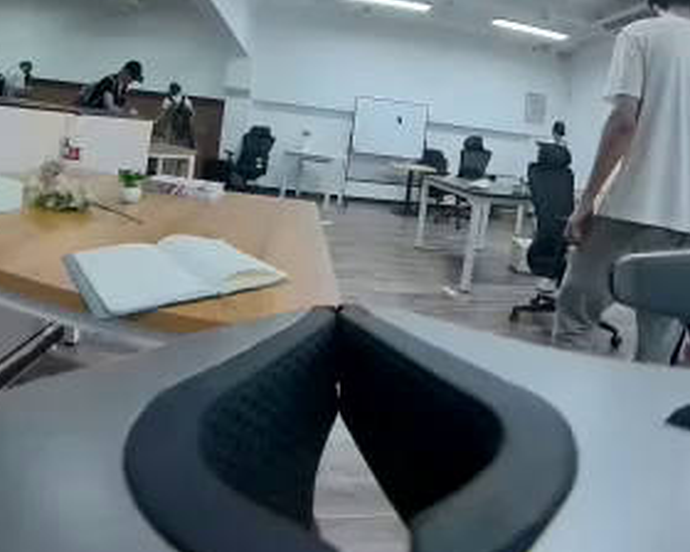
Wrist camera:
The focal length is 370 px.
the surface at (114, 176) camera depth ... 1.20 m.
the surface at (326, 57) distance from lens ... 4.73 m.
the surface at (484, 296) range from camera ... 2.75 m.
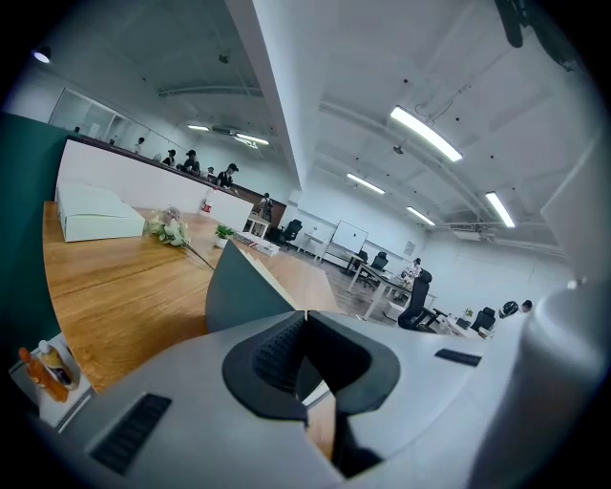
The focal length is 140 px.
the surface at (416, 178) camera depth ... 3.12 m.
the surface at (389, 138) distance from lens ... 2.32 m.
the surface at (239, 177) range from camera ... 4.87 m.
